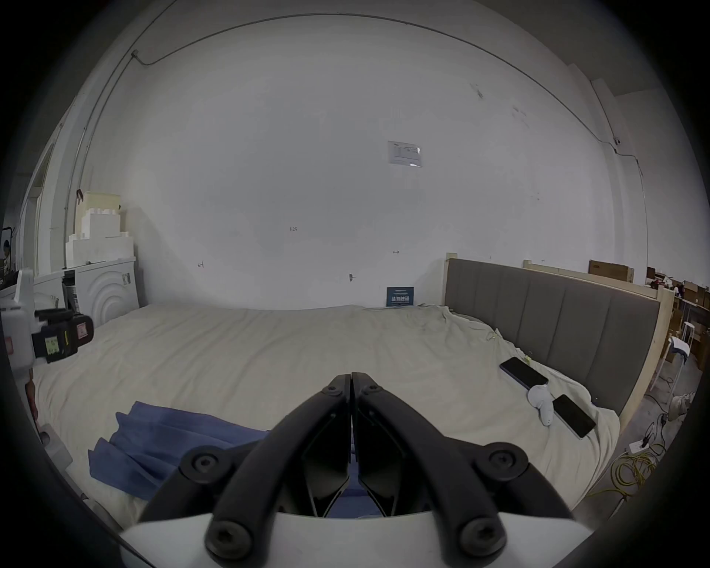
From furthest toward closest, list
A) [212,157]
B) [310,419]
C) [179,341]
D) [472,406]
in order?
[212,157]
[179,341]
[472,406]
[310,419]

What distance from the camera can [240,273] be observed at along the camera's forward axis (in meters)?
1.160

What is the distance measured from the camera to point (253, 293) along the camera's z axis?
1.188 m

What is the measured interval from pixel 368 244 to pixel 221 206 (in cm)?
95.1

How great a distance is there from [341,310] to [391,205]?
2.247ft

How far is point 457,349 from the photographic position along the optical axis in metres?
0.658

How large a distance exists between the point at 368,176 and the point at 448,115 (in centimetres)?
83.5

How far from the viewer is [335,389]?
0.088 meters

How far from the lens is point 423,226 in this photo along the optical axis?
4.028ft

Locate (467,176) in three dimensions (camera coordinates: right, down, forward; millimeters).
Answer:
(776, -743, 1198)

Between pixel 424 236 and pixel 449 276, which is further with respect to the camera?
pixel 424 236

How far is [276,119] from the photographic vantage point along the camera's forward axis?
1.007 m

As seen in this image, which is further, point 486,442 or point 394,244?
point 394,244

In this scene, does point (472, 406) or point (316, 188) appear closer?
point (472, 406)

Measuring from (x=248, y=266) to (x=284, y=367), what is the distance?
814 mm

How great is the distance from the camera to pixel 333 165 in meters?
1.110

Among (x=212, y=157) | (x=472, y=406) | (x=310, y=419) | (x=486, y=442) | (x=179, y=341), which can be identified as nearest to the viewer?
(x=310, y=419)

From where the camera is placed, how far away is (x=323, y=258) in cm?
120.1

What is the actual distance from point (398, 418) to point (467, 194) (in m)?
1.525

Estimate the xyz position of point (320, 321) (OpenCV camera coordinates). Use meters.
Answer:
(-0.163, 0.173, 0.975)

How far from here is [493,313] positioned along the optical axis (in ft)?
2.458

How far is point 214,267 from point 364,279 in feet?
3.127

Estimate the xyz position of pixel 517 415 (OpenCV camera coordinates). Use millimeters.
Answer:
(377, 306, 329)
